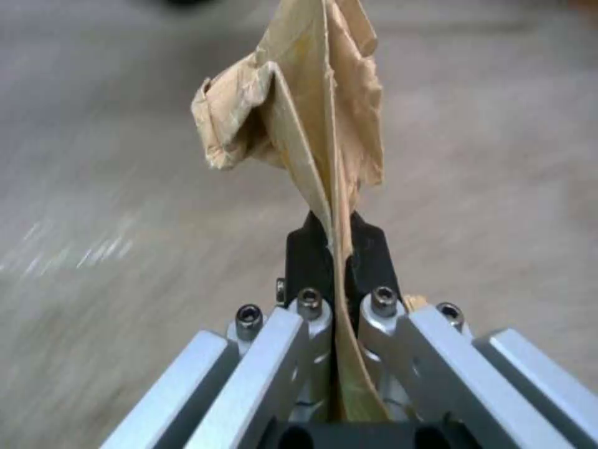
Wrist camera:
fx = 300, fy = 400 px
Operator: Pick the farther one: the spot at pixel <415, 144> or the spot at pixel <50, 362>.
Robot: the spot at pixel <415, 144>
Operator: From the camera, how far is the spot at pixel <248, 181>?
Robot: approx. 331mm
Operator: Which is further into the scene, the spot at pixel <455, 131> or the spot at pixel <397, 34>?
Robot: the spot at pixel <397, 34>
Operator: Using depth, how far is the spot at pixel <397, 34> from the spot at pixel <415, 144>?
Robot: approx. 254mm
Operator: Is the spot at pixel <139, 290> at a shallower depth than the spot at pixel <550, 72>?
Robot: yes
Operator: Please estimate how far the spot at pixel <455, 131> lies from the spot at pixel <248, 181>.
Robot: approx. 292mm
